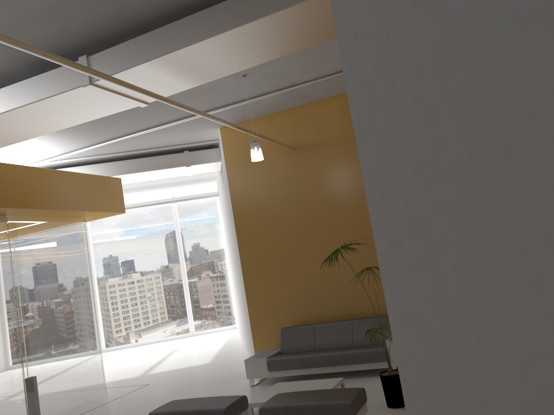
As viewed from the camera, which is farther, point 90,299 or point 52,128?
point 90,299

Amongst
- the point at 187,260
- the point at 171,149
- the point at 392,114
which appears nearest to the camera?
the point at 392,114

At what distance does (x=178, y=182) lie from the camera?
14.9 m

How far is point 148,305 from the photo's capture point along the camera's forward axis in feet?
56.7

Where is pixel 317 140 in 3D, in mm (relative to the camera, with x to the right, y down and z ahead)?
(703, -1155, 9293)

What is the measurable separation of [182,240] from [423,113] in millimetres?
16801

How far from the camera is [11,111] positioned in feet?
20.2

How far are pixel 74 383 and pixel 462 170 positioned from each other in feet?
30.8

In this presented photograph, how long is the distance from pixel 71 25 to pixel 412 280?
4.99m

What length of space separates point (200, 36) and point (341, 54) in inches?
142

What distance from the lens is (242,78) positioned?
765cm

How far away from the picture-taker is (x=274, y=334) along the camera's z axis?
948 cm

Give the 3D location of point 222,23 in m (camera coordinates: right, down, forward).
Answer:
(-0.52, -1.74, 5.08)

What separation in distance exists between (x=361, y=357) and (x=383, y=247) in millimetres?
6426

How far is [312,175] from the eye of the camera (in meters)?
9.31

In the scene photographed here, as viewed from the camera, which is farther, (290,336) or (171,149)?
(171,149)

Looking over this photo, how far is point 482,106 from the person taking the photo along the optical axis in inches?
40.5

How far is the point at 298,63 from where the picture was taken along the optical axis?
743 centimetres

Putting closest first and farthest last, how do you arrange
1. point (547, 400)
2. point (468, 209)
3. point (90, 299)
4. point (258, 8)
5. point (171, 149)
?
point (547, 400) → point (468, 209) → point (258, 8) → point (90, 299) → point (171, 149)

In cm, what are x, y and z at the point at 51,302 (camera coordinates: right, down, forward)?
(-378, 159, 904)

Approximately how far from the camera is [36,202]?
8501mm

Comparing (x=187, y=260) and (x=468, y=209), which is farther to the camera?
(x=187, y=260)

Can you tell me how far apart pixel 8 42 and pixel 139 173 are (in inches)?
278
